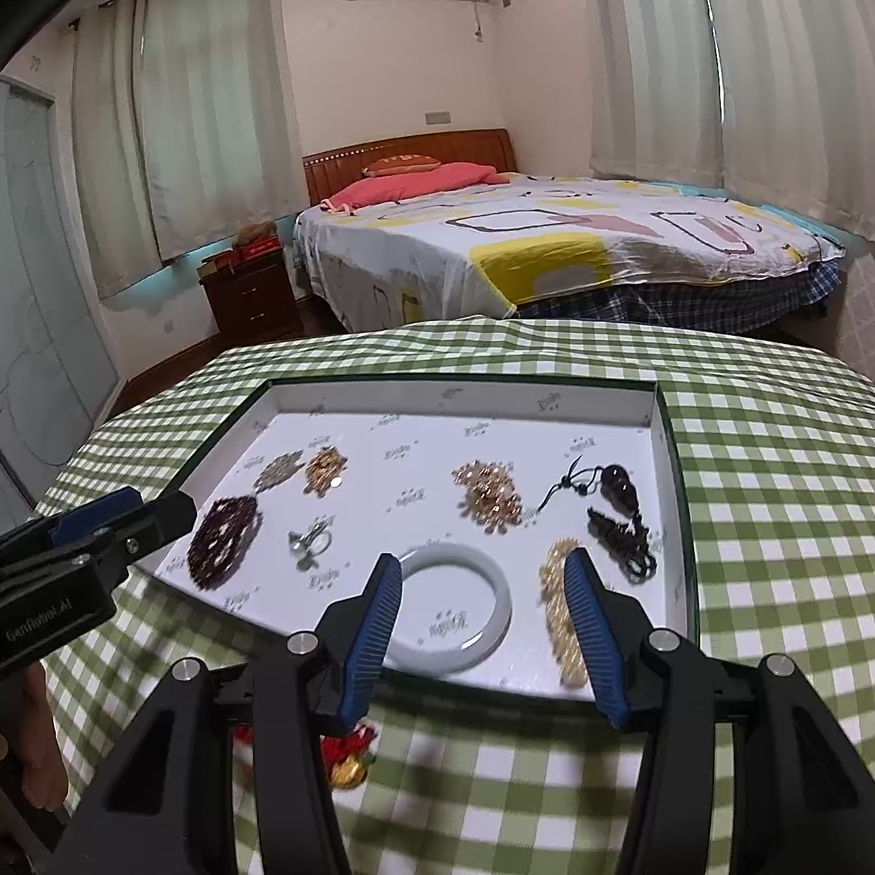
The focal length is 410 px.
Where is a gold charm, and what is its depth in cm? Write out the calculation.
Pixel: (491, 499)
Endpoints: (461, 507), (515, 487)
Size in the image = √((515 - 461)² + (507 - 487)²) = 58 px
Actual size ≈ 3.4 cm
Distance = focal length · actual size / size in the image = 410 · 3.4 / 58 = 24.0 cm
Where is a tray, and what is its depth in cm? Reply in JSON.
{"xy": [401, 433], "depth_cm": 30.6}
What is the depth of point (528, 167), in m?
2.201
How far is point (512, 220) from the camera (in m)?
0.655
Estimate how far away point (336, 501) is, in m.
0.258
